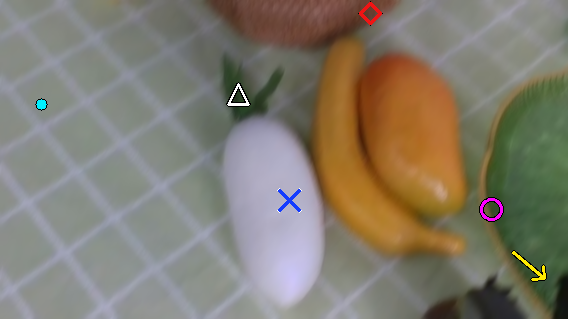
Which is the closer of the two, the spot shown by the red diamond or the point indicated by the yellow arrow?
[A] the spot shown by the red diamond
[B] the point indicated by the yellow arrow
[B] the point indicated by the yellow arrow
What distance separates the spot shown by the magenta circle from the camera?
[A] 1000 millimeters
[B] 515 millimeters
[B] 515 millimeters
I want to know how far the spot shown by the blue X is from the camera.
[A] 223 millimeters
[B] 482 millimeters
[B] 482 millimeters
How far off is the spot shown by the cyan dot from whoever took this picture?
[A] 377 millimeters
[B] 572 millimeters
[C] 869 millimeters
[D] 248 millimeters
[B] 572 millimeters
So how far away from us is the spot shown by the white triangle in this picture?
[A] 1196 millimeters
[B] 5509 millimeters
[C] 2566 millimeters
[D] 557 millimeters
[D] 557 millimeters
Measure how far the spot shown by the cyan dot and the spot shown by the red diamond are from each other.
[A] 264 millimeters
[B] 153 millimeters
[A] 264 millimeters
